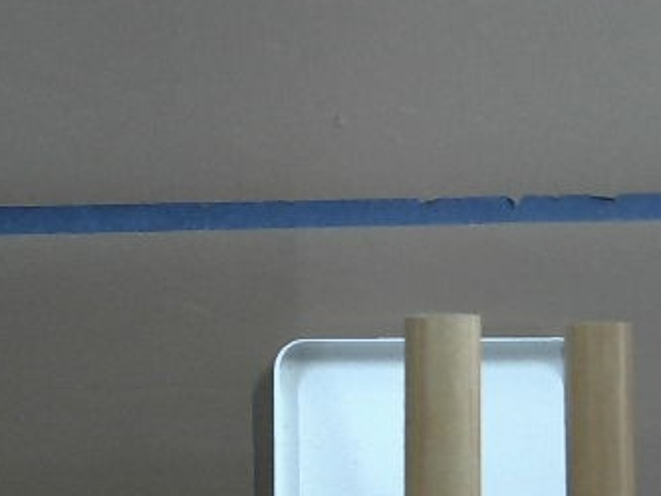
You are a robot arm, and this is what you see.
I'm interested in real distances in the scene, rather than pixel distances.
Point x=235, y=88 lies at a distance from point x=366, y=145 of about 5.0 centimetres.
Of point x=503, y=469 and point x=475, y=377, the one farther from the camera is point x=503, y=469.
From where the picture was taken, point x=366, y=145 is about 32.9 centimetres away.
